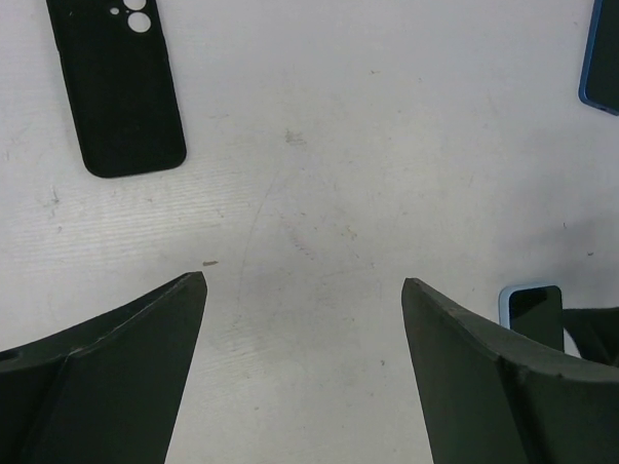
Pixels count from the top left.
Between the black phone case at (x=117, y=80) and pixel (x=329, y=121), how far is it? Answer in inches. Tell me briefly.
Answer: The straight-line distance between pixel (x=329, y=121) and the black phone case at (x=117, y=80) is 7 in.
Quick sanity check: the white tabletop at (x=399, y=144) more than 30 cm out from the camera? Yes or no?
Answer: yes
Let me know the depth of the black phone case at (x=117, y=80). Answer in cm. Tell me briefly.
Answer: The estimated depth of the black phone case at (x=117, y=80) from the camera is 32 cm.
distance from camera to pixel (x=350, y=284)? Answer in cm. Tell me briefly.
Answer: The depth of pixel (x=350, y=284) is 37 cm.
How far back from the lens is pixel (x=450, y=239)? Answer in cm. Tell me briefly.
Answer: The distance between the lens and pixel (x=450, y=239) is 40 cm.
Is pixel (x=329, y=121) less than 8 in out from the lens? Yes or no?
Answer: no
